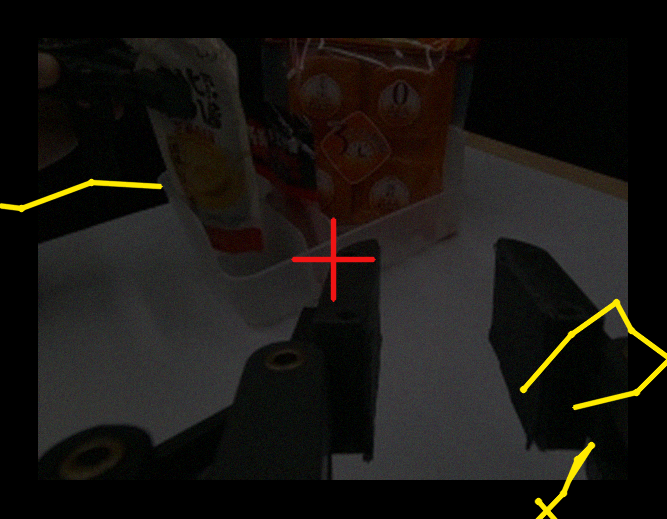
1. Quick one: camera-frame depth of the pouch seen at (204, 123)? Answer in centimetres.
I'd say 31.9 cm.
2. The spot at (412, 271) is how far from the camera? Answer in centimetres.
Estimated at 39.6 cm.
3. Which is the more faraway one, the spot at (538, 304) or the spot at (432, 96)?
Farther: the spot at (432, 96)
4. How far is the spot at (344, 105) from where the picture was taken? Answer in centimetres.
Estimated at 41.1 cm.
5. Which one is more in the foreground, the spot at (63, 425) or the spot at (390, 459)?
That's the spot at (390, 459).
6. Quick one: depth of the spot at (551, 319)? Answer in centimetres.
The camera is 7.0 cm from the spot at (551, 319).
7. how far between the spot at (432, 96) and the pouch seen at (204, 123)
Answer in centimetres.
Looks like 18.6 cm.
